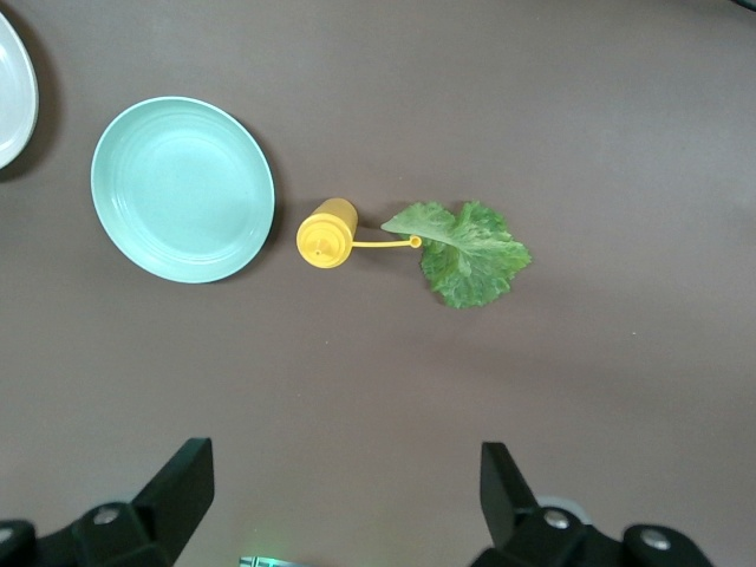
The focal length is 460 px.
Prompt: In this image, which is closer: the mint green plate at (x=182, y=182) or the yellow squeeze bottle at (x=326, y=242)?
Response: The yellow squeeze bottle

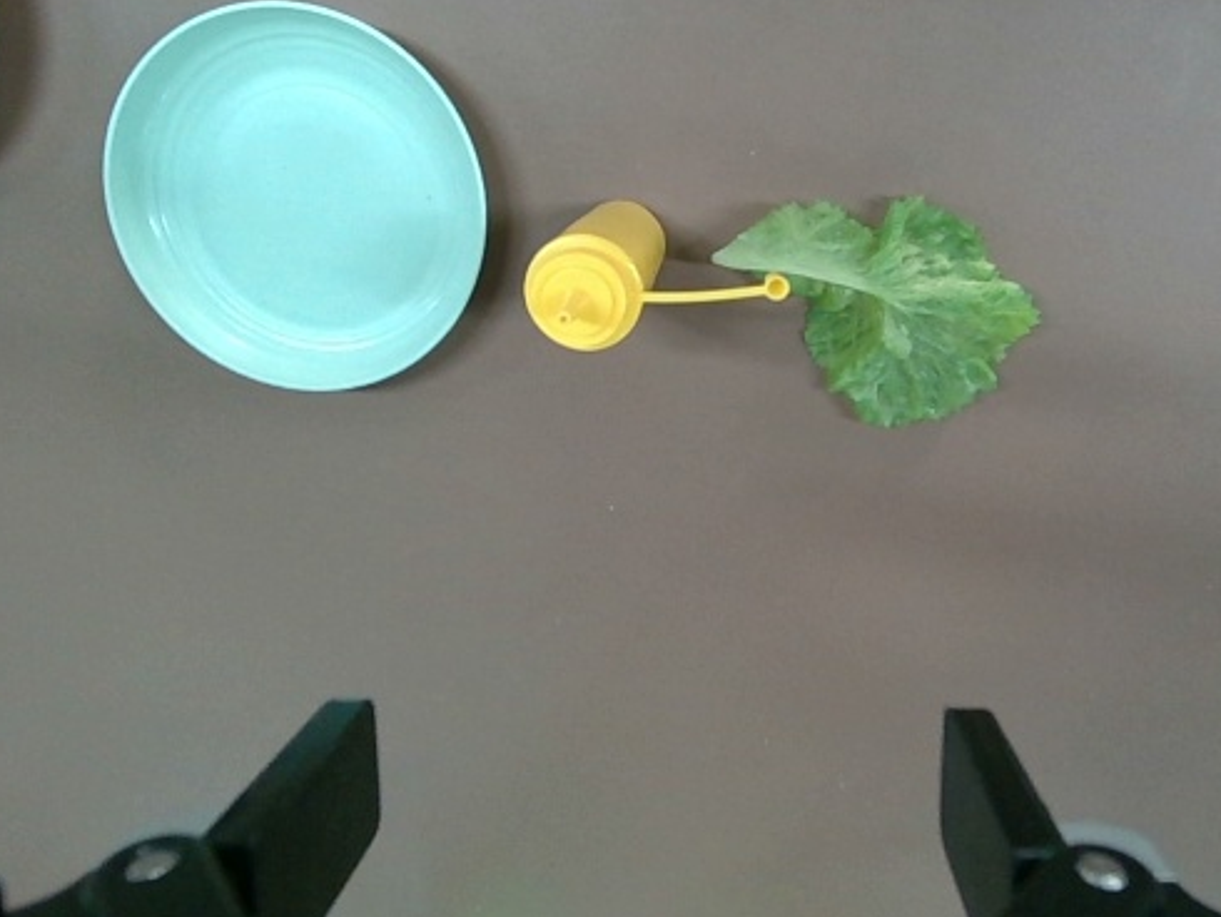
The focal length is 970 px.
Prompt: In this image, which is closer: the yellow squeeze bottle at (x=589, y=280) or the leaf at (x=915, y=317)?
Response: The yellow squeeze bottle

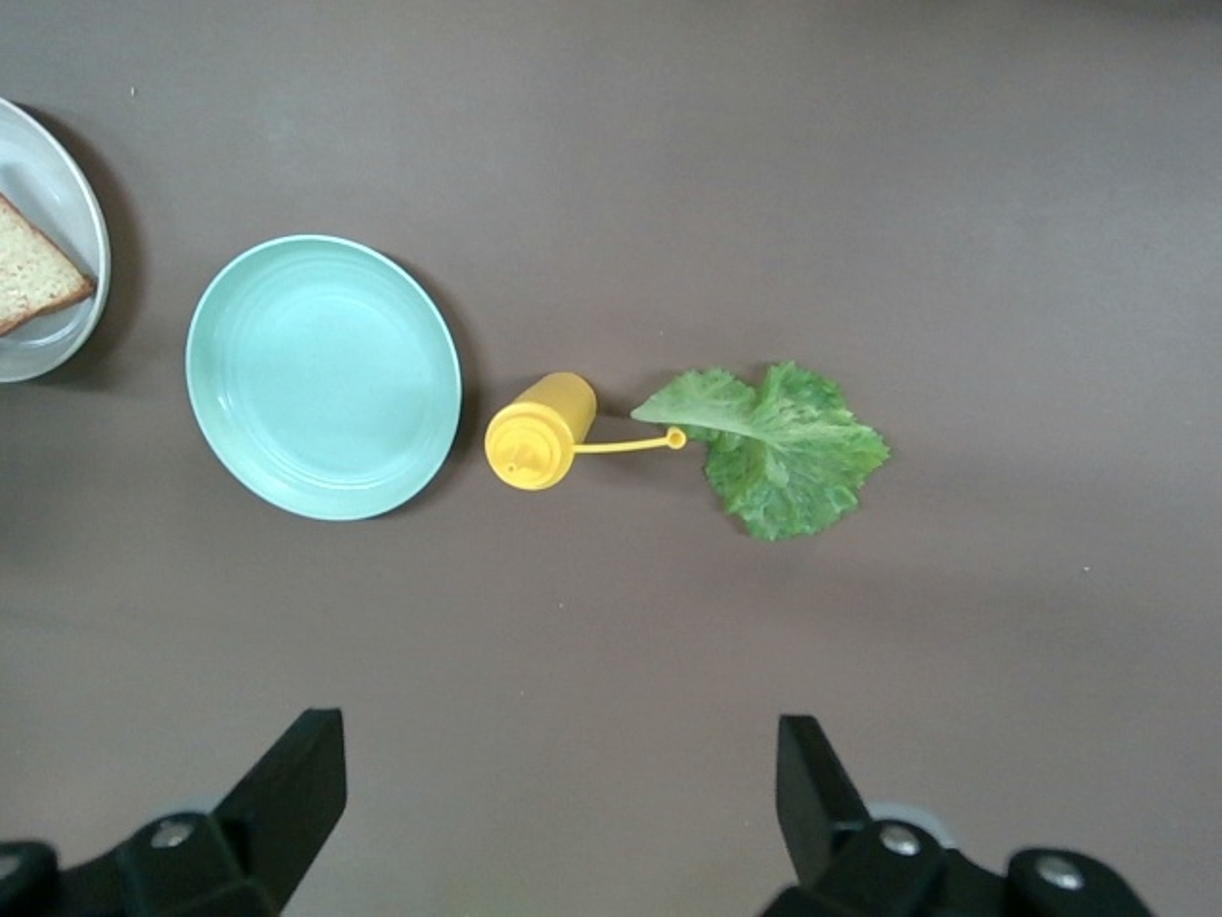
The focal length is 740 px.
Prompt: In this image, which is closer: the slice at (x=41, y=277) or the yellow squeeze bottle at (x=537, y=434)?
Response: The yellow squeeze bottle

